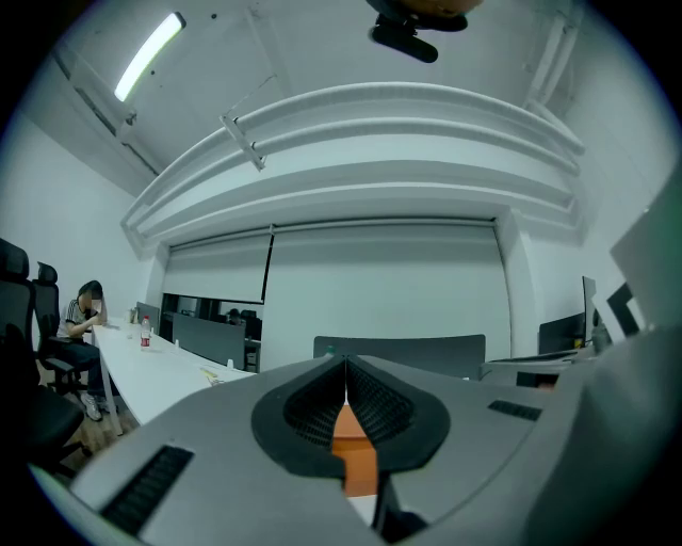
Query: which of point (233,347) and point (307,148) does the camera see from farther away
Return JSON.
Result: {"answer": "point (307,148)"}
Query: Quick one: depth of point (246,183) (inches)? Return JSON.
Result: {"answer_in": 41.3}
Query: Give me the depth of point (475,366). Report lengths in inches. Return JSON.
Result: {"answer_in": 22.0}
